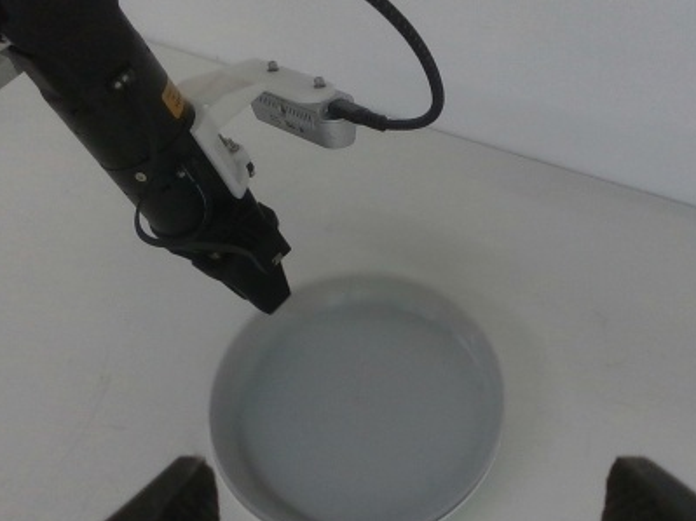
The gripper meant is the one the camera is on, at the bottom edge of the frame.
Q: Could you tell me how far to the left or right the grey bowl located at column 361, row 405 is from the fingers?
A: 1.4 cm left
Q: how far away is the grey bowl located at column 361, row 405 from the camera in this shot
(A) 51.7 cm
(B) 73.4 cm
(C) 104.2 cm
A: (A) 51.7 cm
